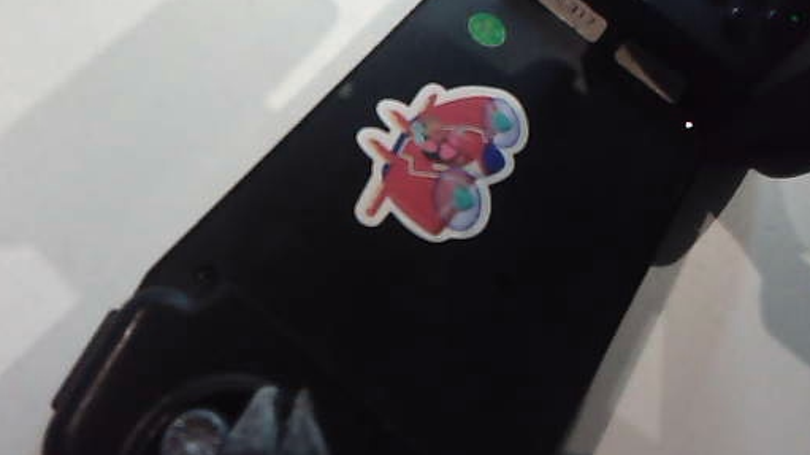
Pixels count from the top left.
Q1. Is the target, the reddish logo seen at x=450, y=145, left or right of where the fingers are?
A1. right

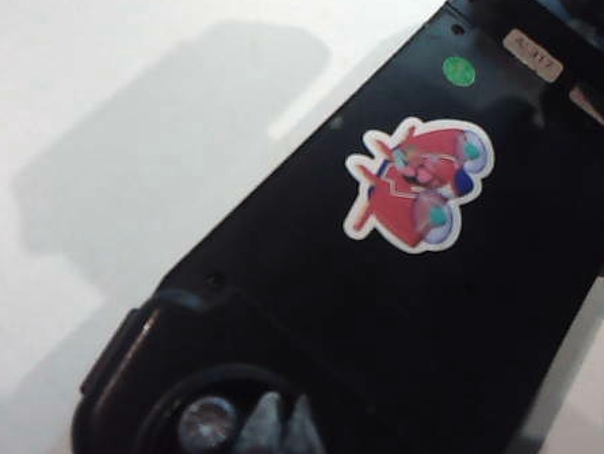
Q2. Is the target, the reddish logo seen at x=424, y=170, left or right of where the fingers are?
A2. right

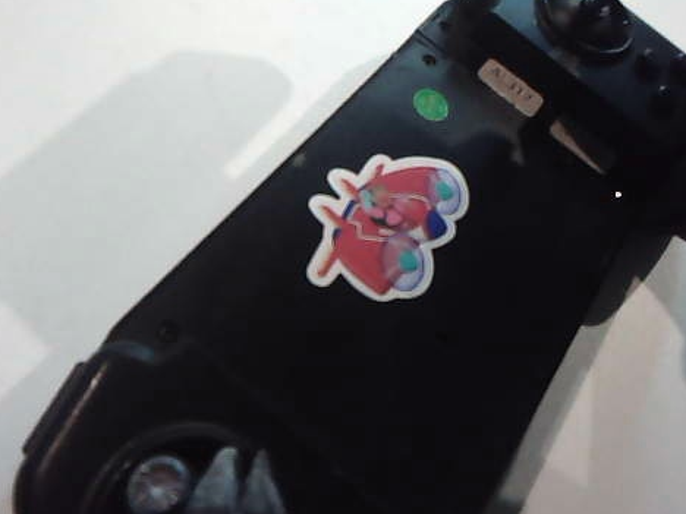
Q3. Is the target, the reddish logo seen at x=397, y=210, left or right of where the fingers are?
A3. right

